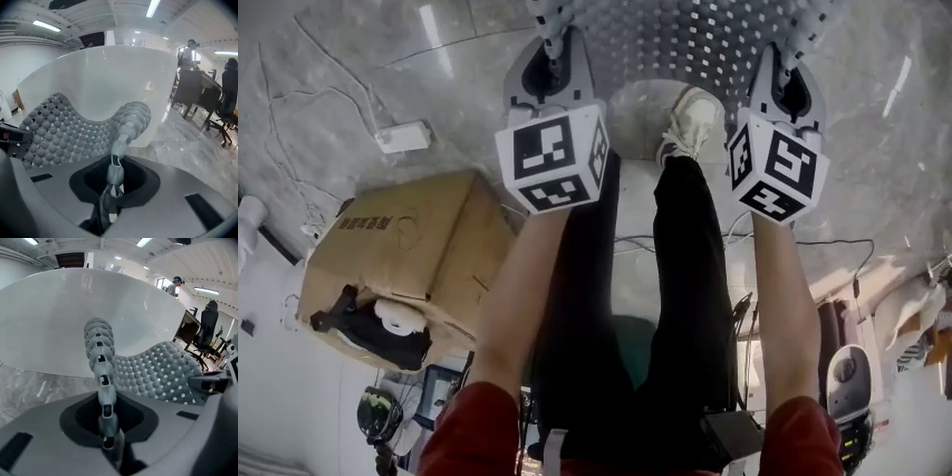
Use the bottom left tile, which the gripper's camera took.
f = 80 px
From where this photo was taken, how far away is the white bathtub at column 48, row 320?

About 220 millimetres from the camera.

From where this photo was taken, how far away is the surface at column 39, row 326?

About 213 millimetres from the camera.

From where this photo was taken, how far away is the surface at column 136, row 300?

About 286 millimetres from the camera.

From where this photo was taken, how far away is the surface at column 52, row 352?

About 312 millimetres from the camera.

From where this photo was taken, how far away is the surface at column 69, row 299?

About 205 millimetres from the camera.

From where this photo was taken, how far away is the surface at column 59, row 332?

About 271 millimetres from the camera.

